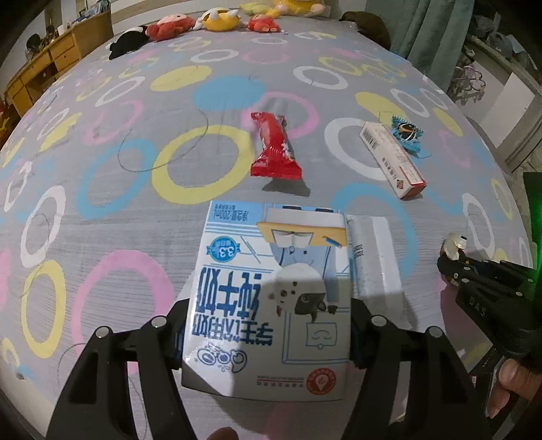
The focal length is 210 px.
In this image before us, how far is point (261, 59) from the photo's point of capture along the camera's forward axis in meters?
0.32

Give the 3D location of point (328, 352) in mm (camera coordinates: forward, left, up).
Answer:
(65, -22, -46)

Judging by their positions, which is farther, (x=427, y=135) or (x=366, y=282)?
(x=427, y=135)

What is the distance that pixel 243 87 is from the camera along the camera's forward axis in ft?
0.84

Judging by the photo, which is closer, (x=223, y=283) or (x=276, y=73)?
(x=223, y=283)

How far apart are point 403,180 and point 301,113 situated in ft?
0.49

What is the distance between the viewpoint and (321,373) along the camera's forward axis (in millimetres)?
61

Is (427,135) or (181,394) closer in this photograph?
(181,394)

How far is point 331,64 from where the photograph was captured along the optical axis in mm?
349

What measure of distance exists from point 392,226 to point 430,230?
0.189ft

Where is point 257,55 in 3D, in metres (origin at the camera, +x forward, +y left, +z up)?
(0.338, 0.025, 0.377)

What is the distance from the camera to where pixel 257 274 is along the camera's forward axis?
0.262 ft

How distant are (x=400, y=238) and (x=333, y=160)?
105mm

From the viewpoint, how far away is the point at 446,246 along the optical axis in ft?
0.50

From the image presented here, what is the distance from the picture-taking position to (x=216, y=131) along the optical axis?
20.8 cm

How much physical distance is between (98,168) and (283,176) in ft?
0.70

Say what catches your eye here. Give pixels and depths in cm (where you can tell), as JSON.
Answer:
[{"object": "wooden desk", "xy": [50, 57]}, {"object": "red wrapper", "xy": [274, 152], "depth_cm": 15.6}, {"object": "green curtain", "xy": [437, 37]}]

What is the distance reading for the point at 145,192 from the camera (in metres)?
0.17
